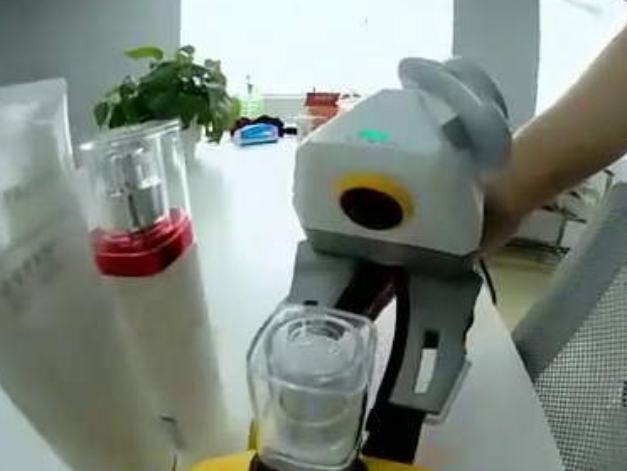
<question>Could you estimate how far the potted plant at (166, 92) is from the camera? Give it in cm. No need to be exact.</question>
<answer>Roughly 78 cm.</answer>
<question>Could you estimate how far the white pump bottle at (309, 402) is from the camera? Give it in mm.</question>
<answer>83 mm.</answer>
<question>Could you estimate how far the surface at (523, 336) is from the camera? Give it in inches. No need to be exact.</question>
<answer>The camera is 10 in from the surface at (523, 336).</answer>
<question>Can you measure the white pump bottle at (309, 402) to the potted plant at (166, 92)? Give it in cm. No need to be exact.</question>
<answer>roughly 88 cm</answer>
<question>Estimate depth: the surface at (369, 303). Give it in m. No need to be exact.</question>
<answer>Roughly 0.17 m from the viewpoint.</answer>
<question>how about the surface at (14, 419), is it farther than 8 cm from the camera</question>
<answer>yes</answer>
